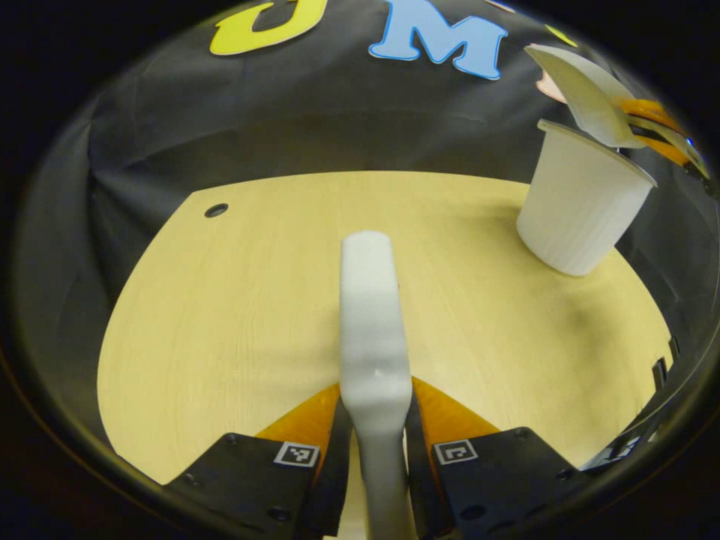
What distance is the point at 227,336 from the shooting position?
0.725 ft

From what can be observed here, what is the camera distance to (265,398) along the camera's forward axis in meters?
0.177

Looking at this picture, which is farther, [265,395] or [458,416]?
[265,395]

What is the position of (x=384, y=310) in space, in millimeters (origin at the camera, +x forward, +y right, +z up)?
(123, 13, -24)

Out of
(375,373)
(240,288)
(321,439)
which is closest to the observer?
(321,439)

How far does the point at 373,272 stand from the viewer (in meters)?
0.139

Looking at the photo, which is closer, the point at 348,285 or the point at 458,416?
the point at 458,416

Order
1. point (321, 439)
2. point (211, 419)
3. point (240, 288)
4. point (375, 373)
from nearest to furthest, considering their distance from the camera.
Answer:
point (321, 439) → point (375, 373) → point (211, 419) → point (240, 288)

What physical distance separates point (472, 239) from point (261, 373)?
33.6 cm

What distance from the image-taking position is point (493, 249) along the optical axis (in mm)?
312

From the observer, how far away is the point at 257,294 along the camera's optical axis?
0.855 ft

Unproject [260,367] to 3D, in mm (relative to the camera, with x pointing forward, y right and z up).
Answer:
(198, -96, -105)

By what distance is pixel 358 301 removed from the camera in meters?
0.127

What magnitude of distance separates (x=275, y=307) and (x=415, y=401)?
19.0 centimetres

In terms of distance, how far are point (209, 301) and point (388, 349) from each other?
0.804 feet

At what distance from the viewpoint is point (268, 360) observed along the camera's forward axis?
0.205 m

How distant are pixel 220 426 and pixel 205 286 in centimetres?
19.7

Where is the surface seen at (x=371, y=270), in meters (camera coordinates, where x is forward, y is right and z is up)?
(0.140, 0.007, 0.000)

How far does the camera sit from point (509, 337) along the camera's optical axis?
213 mm

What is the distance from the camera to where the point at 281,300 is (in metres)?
0.254

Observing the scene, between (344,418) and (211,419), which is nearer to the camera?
(344,418)

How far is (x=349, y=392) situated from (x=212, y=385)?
0.177m

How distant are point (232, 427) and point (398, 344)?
0.617ft
